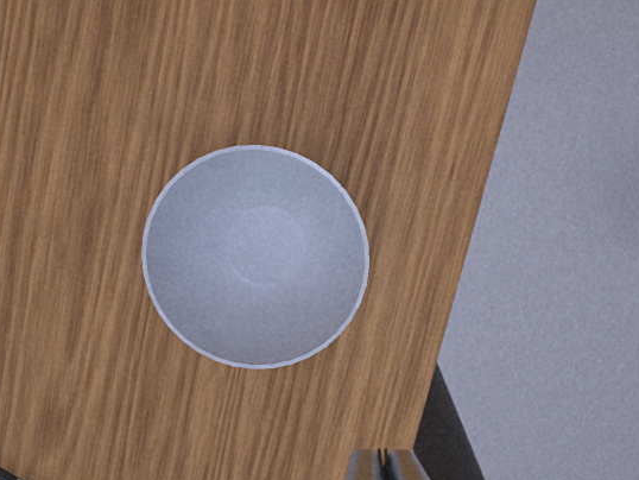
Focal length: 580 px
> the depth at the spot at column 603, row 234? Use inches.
Roughly 49.2 inches.
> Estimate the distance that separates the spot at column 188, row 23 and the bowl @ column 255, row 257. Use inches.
Roughly 7.0 inches.
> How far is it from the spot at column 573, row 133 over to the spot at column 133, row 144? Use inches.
Roughly 41.0 inches.
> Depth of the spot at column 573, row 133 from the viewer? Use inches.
Roughly 47.8 inches.
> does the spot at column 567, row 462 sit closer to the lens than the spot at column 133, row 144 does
No.
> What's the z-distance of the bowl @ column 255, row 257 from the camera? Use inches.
Roughly 17.6 inches.
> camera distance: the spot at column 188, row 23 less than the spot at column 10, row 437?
Yes.
